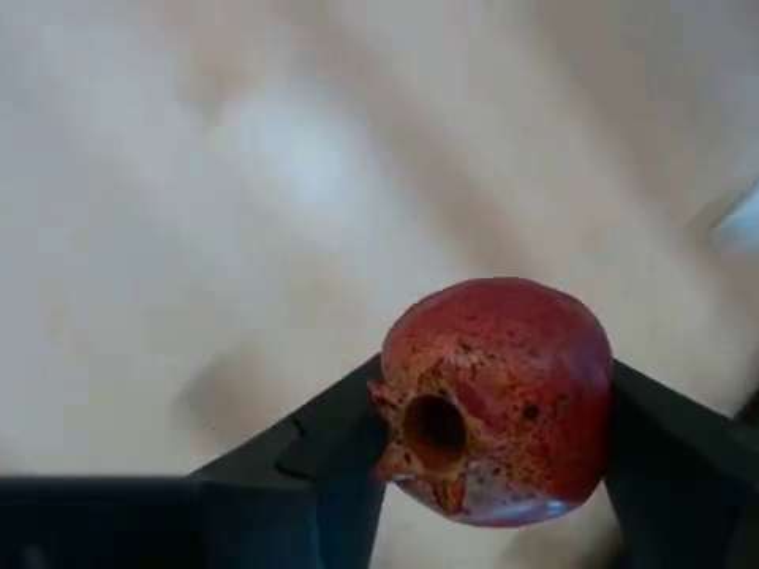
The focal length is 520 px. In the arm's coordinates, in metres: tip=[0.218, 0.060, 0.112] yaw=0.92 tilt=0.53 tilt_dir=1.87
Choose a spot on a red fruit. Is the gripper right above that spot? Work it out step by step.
Red fruit: at (489, 394)
Spot straight below the gripper: (493, 376)
Error right in the picture: about -0.014 m
Error up in the picture: about 0.000 m
Picture right, in the arm's axes = (cos(yaw), sin(yaw)) = (cos(0.92), sin(0.92)) = (0.606, 0.796)
Picture up, in the arm's axes = (-sin(yaw), cos(yaw)) = (-0.796, 0.606)
Move = error right * picture right + error up * picture up = -0.014 * (0.606, 0.796) + 0.000 * (-0.796, 0.606) = (-0.008, -0.011) m
New position = tip + move = (0.218, 0.060) + (-0.008, -0.011) = (0.210, 0.049) m
Length of the move = sqrt((-0.008)^2 + (-0.011)^2) = 0.014 m
Lined up (within 0.02 m)? 0.014 < 0.02, so yes
